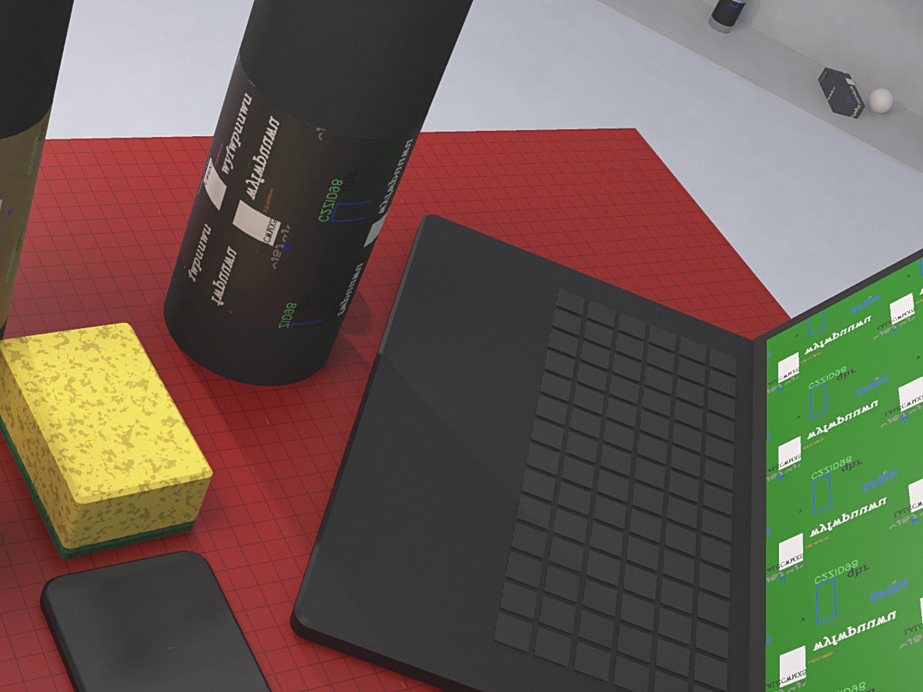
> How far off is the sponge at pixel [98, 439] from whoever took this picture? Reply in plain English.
The sponge at pixel [98, 439] sits 630mm from the camera.
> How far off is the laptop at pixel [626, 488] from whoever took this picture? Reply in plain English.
The laptop at pixel [626, 488] sits 761mm from the camera.
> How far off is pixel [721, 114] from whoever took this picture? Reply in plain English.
Pixel [721, 114] sits 2501mm from the camera.
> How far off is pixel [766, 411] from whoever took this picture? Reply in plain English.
Pixel [766, 411] sits 836mm from the camera.
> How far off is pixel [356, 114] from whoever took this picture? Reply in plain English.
Pixel [356, 114] sits 637mm from the camera.
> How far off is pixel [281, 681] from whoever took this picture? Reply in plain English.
Pixel [281, 681] sits 622mm from the camera.
